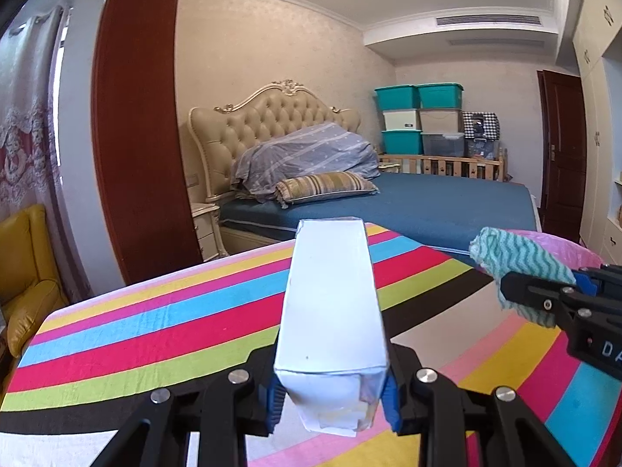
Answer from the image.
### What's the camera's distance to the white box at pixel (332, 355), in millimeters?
79 mm

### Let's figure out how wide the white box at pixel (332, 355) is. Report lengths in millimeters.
35 mm

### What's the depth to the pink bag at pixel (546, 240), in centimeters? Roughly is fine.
42 cm

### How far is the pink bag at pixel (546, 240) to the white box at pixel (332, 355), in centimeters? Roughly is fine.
55 cm

